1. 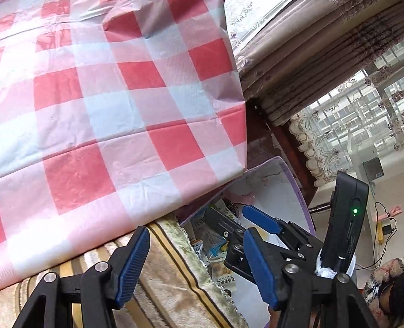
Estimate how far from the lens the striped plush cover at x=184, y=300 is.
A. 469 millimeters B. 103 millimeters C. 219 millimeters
B. 103 millimeters

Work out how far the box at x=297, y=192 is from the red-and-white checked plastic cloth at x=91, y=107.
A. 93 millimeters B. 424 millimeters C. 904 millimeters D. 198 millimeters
B. 424 millimeters

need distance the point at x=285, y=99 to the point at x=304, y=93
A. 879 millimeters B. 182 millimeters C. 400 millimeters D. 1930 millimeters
B. 182 millimeters

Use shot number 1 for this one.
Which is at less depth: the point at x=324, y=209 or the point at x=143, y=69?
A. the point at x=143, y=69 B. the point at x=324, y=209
A. the point at x=143, y=69

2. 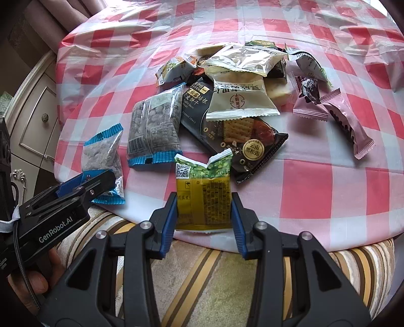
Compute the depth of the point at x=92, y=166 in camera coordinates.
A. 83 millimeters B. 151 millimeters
B. 151 millimeters

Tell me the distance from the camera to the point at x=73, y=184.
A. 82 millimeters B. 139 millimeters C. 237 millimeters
B. 139 millimeters

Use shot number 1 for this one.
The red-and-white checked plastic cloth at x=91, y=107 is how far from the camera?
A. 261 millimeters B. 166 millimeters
B. 166 millimeters

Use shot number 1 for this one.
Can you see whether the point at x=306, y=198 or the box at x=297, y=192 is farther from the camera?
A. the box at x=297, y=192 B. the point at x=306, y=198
B. the point at x=306, y=198

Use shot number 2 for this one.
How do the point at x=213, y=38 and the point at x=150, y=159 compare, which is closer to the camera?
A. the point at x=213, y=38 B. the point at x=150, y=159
B. the point at x=150, y=159

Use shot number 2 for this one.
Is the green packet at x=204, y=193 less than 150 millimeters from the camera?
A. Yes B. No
A. Yes

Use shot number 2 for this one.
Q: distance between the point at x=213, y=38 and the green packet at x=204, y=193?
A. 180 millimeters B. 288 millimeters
B. 288 millimeters

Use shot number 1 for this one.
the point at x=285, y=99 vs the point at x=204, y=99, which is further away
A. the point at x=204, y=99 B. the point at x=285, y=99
B. the point at x=285, y=99

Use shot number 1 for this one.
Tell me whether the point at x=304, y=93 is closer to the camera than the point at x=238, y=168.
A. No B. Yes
A. No

